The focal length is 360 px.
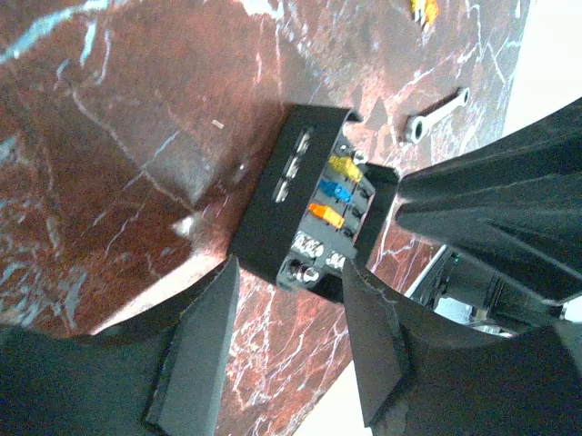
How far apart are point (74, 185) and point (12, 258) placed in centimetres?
2.6

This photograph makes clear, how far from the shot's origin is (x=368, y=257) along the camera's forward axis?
21.5 centimetres

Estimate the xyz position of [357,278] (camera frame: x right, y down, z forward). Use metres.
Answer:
(0.022, 0.020, 0.119)

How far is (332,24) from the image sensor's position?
18.1 cm

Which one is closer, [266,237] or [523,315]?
[266,237]

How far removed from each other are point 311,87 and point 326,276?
0.341ft

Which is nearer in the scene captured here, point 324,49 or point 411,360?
point 411,360

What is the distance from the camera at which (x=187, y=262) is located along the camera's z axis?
0.15 meters

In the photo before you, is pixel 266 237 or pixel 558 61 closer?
pixel 266 237

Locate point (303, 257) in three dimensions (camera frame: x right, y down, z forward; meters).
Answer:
(0.006, 0.019, 0.175)

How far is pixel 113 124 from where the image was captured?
0.369 ft

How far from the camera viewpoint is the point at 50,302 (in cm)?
11.2

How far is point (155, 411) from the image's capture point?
6.3 centimetres

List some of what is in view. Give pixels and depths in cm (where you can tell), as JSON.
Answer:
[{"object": "fuse box", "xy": [314, 204]}, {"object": "tabletop", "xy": [110, 136], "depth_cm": 11.3}]

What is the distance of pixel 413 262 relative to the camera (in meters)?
0.40

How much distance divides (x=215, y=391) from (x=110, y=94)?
95mm

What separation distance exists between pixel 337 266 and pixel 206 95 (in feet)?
0.38

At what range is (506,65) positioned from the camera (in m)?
0.48
